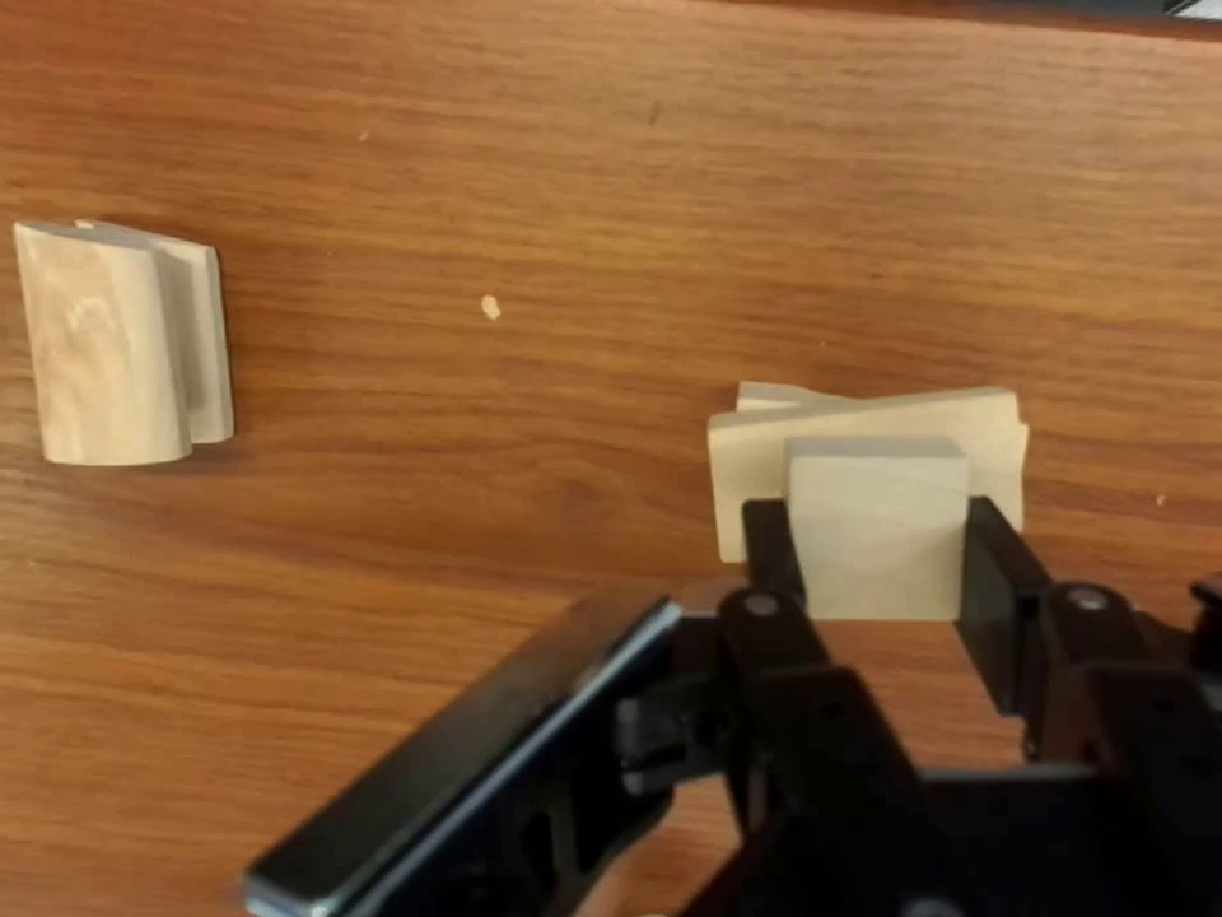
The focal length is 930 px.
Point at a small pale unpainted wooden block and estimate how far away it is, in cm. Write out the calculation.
Location: (878, 488)
Endpoints: (877, 437), (877, 619)
Size in pixels = 619 - 437 = 182 px
Real size: about 3.2 cm
Distance from the camera = focal length * real size / size in pixels = 930 * 3.2 / 182 = 16.4 cm
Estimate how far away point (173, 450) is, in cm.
21.3
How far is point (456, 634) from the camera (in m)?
0.245
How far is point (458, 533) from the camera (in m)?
0.239
